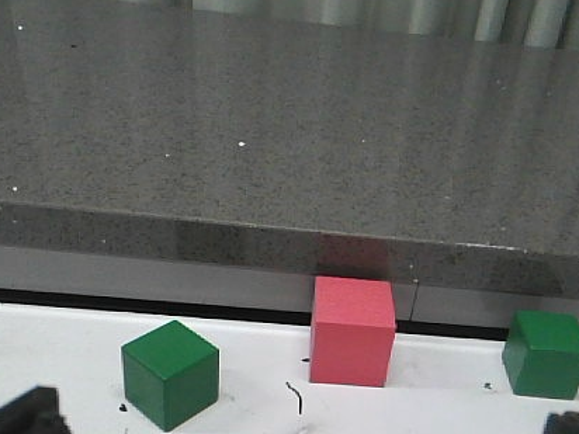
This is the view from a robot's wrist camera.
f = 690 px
After mirroring the image left-to-right, would the green cube at column 170, row 367 sit to the left or right of the pink cube at column 352, row 332? right
To pan the camera from the green cube at column 170, row 367 toward the pink cube at column 352, row 332, which way should it turn, left or right? right
